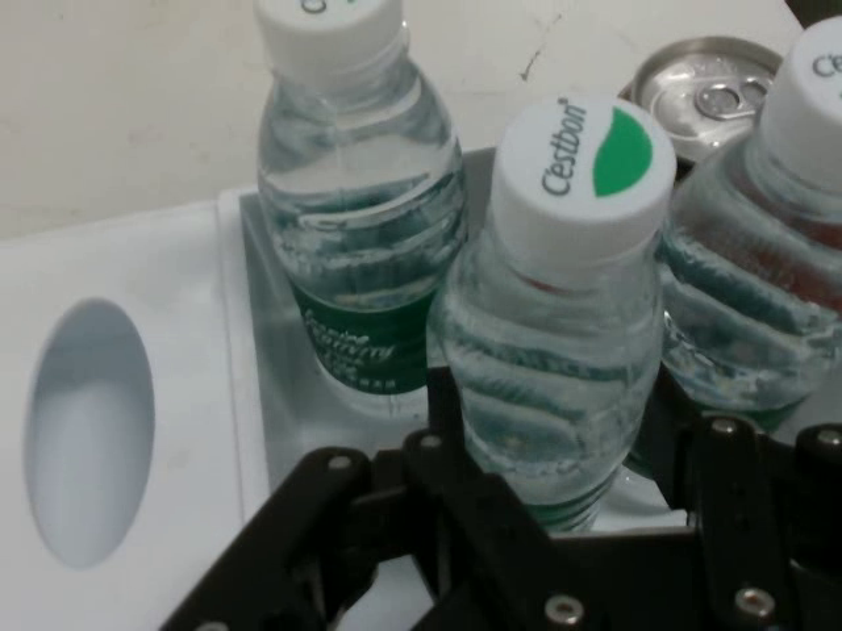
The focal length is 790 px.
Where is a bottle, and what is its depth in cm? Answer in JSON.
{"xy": [361, 178], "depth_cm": 19.6}
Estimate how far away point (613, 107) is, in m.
0.14
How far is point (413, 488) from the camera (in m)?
0.14
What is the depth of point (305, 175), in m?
0.20
